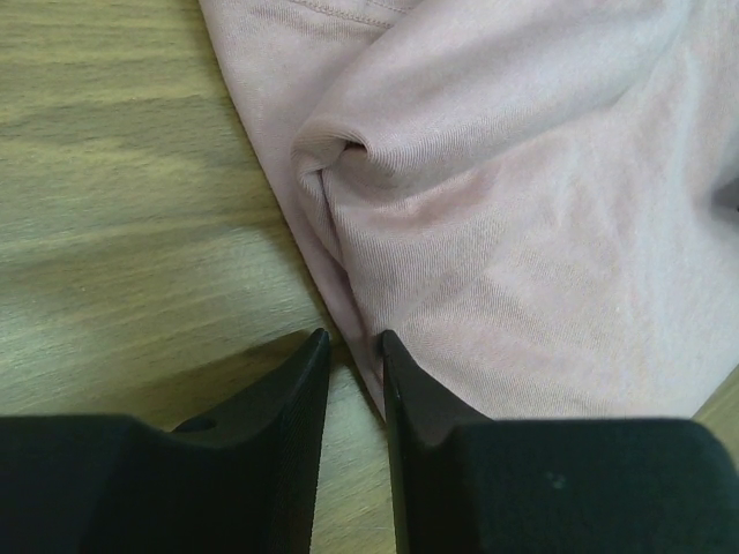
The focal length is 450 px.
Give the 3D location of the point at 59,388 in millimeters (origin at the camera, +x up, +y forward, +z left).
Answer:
(-28, 119, 83)

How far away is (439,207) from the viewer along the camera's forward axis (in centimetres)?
14.9

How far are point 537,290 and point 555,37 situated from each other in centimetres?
8.7

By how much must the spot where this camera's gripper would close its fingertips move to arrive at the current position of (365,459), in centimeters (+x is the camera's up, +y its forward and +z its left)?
(-4.4, 1.2, -0.4)

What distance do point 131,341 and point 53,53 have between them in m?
0.08

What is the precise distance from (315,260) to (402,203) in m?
0.03

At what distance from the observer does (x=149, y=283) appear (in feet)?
0.43

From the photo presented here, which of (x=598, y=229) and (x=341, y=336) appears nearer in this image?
(x=341, y=336)

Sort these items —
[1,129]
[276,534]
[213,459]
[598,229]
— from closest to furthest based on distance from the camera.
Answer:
[213,459], [276,534], [1,129], [598,229]

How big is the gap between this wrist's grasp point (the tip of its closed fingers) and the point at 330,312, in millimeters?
12

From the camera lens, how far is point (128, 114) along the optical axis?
0.13m

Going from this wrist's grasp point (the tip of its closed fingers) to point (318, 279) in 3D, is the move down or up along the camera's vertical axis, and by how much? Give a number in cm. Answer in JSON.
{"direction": "up", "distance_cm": 2.0}

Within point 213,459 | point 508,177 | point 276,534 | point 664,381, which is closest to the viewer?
point 213,459

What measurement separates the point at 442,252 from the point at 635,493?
11.8 centimetres

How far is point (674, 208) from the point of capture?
0.20m

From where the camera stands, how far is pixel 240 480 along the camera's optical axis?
5.4cm

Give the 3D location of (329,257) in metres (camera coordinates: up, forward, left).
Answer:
(0.008, 0.152, 0.014)

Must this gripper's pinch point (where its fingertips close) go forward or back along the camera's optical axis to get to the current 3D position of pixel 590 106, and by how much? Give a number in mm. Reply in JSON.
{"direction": "forward", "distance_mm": 21}

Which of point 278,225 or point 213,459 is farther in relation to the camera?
point 278,225

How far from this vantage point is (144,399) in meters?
0.13

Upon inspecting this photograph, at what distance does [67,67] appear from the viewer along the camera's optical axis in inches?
4.79

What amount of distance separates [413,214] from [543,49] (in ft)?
0.23

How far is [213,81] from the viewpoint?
0.459 ft

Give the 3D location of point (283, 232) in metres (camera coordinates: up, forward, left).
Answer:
(0.016, 0.149, 0.029)

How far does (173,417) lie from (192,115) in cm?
9.0

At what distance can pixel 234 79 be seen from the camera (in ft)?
0.46

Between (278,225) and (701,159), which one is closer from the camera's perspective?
(278,225)
